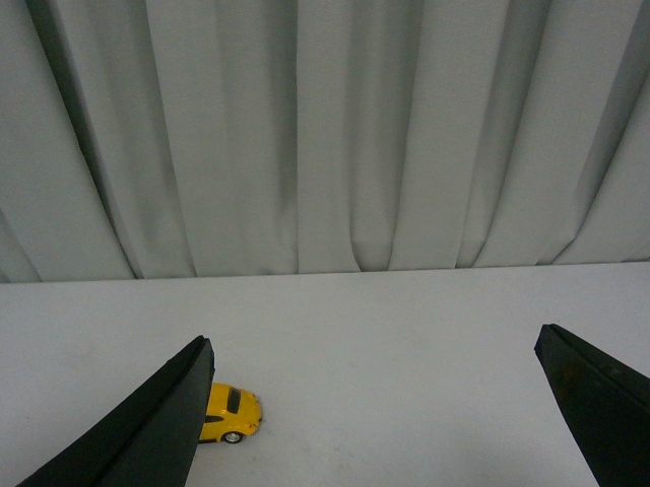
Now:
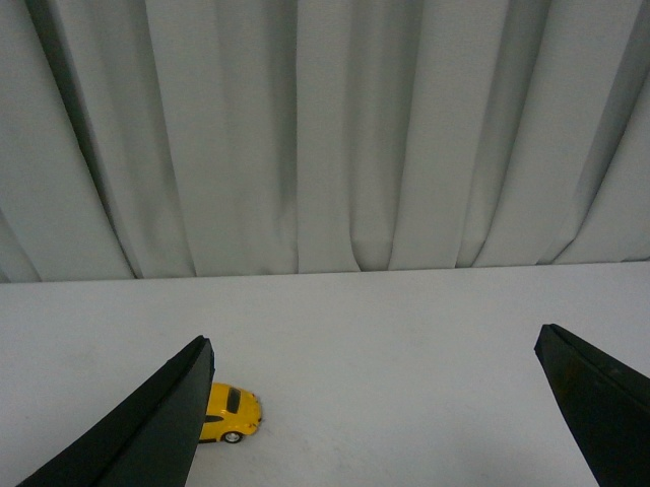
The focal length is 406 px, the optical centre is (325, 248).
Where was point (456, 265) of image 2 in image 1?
[456, 265]
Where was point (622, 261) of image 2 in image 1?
[621, 261]
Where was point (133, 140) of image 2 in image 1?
[133, 140]
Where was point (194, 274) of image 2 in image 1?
[194, 274]
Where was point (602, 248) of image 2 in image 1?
[602, 248]
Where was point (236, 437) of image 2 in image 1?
[236, 438]
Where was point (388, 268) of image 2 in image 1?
[388, 268]
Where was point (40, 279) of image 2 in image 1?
[40, 279]
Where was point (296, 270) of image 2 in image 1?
[296, 270]
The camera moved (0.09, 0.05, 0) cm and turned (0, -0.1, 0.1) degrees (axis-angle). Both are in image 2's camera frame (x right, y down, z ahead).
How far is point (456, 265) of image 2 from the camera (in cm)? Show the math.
Match in image 1: (456, 265)
Lens distortion: small
Corrected for the turn = (456, 265) rotated by (0, 0.1, -0.1) degrees = (457, 265)
Disparity in x = 457 - 456 = 1 px, too small to triangulate
Depth ~ 58.9 cm
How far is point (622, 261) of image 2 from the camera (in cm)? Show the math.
Match in image 1: (621, 261)
Lens distortion: small
Corrected for the turn = (621, 261) rotated by (0, 0.1, -0.1) degrees = (622, 260)
Disparity in y = 260 - 261 = -1 px, too small to triangulate
Depth ~ 60.5 cm
